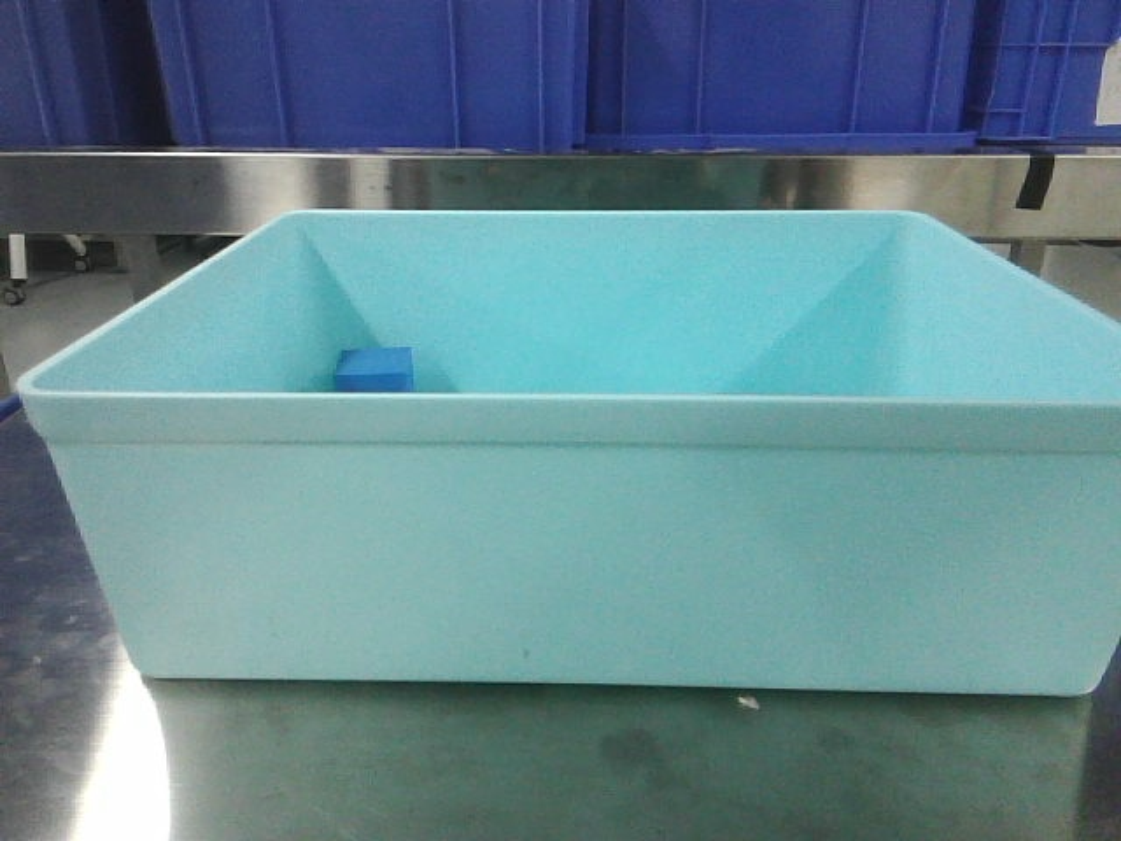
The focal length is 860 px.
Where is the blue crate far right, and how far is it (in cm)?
(1041, 70), 76.3 cm
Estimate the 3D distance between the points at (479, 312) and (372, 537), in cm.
22.9
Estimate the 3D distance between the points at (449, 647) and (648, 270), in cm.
24.6
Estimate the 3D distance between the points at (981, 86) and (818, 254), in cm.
47.9
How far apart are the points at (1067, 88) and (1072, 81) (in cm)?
0.7
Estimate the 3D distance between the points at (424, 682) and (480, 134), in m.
0.522
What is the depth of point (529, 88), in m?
0.672
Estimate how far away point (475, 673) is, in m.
0.261
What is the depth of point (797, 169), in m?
0.608
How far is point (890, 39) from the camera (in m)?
0.749
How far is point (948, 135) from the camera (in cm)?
76.4
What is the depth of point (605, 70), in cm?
76.5
